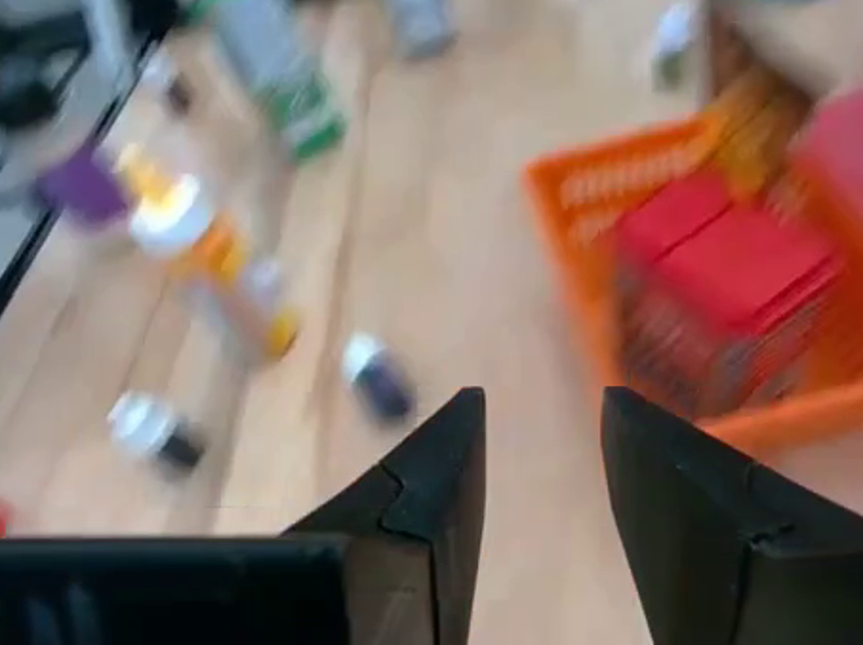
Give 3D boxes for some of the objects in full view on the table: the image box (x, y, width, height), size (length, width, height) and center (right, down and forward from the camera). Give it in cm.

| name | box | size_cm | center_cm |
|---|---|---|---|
| small dark bottle | [109, 392, 97, 82] | [6.7, 2.3, 4.0] | [-13.9, 4.4, 29.7] |

